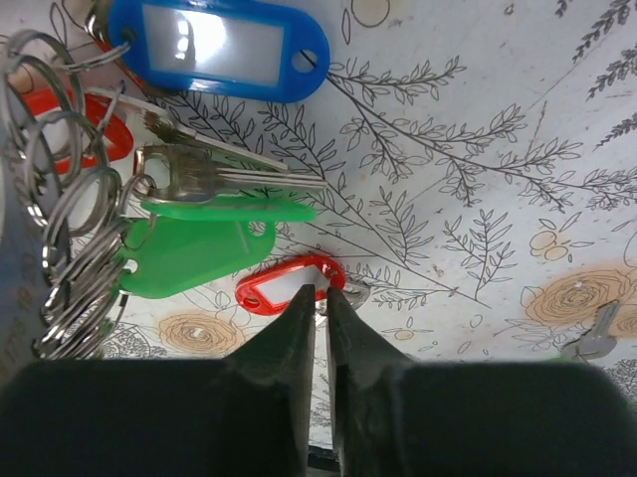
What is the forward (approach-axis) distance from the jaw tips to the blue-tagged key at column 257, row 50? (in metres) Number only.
0.010

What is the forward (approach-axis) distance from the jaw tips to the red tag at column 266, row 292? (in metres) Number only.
0.006

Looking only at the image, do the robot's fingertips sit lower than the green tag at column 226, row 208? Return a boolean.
True

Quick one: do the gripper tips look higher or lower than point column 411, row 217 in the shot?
Lower

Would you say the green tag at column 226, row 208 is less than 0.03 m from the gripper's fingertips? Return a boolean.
False

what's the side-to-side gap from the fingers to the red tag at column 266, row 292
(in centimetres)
2.2 left

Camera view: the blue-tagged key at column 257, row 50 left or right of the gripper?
left

